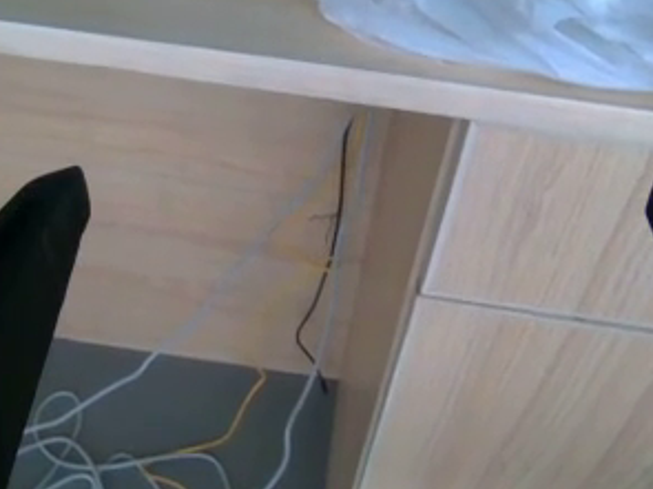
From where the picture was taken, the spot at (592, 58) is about 31.7 cm away.
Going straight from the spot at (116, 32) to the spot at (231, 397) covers 100.2 cm.
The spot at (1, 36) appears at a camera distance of 33.4 cm.
